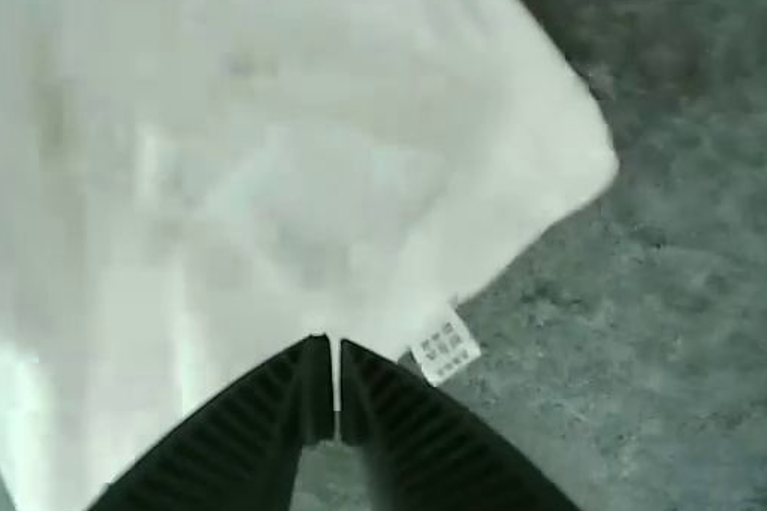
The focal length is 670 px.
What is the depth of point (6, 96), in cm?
14.6
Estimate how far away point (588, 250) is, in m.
0.167
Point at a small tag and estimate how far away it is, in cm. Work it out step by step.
Location: (441, 345)
Edges: (420, 366), (467, 331)
Span in pixels = √((467 − 420)² + (366 − 331)²) = 59 px
Real span ≈ 1.6 cm
Distance = focal length × real span ÷ span in pixels = 670 × 1.6 ÷ 59 = 18.2 cm
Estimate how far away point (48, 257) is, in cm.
16.1
